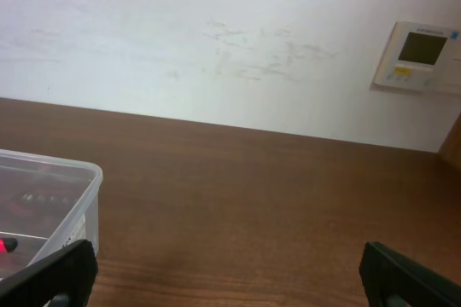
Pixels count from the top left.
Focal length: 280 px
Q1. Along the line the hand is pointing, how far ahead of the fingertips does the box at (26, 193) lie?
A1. 154 mm

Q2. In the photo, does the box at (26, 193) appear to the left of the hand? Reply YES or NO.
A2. YES

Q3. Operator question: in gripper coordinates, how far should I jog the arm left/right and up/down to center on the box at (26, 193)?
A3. 196 mm to the left, 76 mm down

